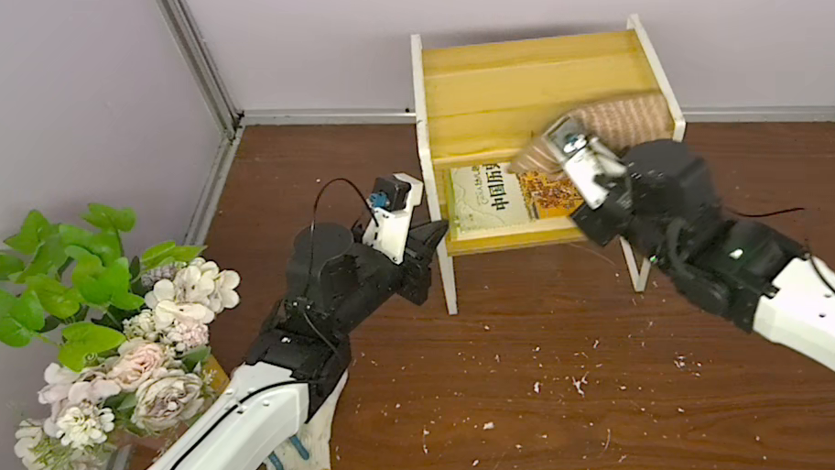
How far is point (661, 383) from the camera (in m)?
0.916
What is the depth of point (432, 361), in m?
0.932
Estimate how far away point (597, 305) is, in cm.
98.6
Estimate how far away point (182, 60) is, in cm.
113.2
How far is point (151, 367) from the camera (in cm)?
62.7
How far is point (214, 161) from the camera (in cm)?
125.2
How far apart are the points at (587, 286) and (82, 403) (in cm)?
65.4
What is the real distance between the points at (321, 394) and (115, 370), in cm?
19.7
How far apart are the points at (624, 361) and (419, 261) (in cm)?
38.5
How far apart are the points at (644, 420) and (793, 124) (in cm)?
65.9
